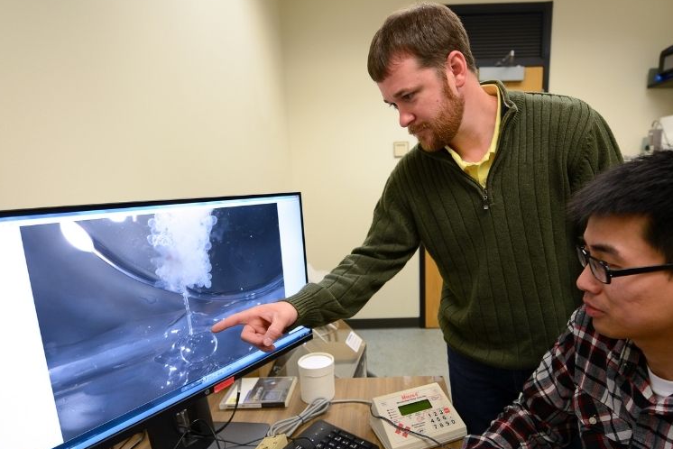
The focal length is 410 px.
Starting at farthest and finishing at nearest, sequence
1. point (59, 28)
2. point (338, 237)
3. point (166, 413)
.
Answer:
point (338, 237), point (59, 28), point (166, 413)

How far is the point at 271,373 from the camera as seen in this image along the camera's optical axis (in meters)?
1.38

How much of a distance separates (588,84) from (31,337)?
12.8ft

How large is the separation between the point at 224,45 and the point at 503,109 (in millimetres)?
1529

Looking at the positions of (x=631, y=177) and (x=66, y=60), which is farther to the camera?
(x=66, y=60)

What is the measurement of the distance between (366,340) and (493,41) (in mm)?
2702

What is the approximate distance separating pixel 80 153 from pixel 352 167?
102 inches

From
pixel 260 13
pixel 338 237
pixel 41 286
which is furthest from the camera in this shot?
pixel 338 237

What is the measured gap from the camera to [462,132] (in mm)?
1157

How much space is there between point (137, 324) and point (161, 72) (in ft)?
3.67

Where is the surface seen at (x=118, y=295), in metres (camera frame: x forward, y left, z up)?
(0.71, 0.35, -0.12)

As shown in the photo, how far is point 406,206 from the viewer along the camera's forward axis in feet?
4.06

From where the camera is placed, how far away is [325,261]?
12.3 feet

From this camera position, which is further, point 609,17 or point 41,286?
point 609,17

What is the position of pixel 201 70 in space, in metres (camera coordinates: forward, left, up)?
(1.87, 0.56, 0.64)

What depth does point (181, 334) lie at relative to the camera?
79 centimetres

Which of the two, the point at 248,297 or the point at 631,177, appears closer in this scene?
the point at 631,177

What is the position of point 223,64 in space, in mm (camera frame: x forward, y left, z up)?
(2117, 530, 763)

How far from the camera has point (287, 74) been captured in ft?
11.7

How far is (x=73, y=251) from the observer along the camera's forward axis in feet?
2.16

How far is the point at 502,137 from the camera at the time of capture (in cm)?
110

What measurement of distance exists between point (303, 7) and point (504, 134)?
2.88 metres

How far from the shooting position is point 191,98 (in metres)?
1.77
